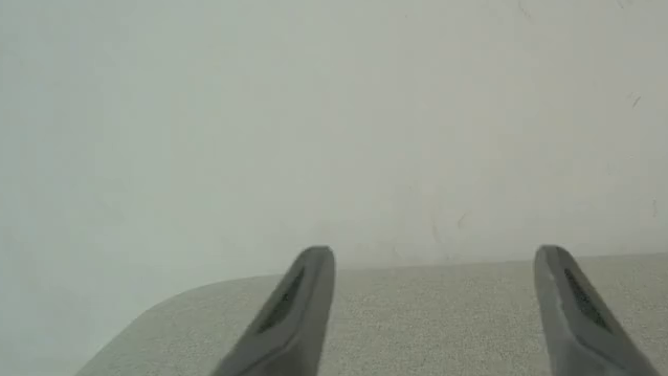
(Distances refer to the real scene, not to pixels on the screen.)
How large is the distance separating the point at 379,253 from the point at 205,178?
0.779 feet

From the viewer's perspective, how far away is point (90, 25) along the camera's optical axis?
2.191 feet

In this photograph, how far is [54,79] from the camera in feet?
2.316

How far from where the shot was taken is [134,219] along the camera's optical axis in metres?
0.753

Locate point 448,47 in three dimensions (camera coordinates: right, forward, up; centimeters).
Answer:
(12.3, 55.6, 15.3)

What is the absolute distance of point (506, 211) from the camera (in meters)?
0.601

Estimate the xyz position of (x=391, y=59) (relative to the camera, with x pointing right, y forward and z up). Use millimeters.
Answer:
(64, 580, 142)

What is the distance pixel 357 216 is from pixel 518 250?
0.208m

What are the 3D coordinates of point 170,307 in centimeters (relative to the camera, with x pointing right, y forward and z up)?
(-16.4, 56.7, -12.4)

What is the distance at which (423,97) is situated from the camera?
584 millimetres

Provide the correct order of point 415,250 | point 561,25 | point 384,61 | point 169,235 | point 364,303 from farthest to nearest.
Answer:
point 169,235
point 415,250
point 384,61
point 561,25
point 364,303

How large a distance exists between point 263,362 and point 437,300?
366mm

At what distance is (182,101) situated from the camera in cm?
67.0

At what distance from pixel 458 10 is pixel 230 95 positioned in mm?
280

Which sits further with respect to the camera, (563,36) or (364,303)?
(563,36)

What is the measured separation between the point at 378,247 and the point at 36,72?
1.513 feet

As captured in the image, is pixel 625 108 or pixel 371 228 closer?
pixel 625 108

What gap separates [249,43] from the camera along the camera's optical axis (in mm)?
621

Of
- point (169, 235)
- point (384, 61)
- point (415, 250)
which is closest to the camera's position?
point (384, 61)

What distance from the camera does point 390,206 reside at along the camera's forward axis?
25.33 inches

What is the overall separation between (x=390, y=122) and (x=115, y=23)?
1.080 ft

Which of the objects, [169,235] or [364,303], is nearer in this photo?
[364,303]

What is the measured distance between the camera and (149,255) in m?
0.770
